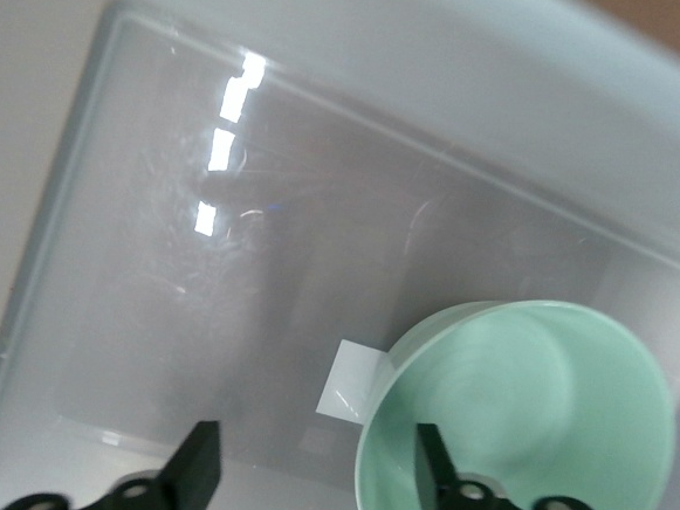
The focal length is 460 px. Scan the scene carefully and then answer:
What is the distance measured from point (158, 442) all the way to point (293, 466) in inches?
2.30

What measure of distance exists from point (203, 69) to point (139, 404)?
136 millimetres

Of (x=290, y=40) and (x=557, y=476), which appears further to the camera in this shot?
(x=557, y=476)

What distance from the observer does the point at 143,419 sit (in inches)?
7.39

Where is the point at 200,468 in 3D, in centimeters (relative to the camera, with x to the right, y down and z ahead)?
(-4.2, 6.5, 13.6)

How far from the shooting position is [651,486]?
0.167 m

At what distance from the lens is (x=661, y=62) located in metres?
0.192

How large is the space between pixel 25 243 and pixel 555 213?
0.214 metres

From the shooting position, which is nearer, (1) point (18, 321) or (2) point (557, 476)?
(1) point (18, 321)

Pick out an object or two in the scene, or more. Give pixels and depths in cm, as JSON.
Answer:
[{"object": "bowl", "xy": [554, 405], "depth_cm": 20.6}]

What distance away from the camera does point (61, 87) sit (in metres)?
0.168

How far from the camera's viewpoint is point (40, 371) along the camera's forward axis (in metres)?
0.181

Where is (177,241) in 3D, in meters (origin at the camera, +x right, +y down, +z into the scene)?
(-0.064, -0.005, 0.180)

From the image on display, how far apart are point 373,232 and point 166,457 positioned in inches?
5.13

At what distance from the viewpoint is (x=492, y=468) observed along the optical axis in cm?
20.7

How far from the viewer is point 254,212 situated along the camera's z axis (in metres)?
0.181

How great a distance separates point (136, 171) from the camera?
175 millimetres
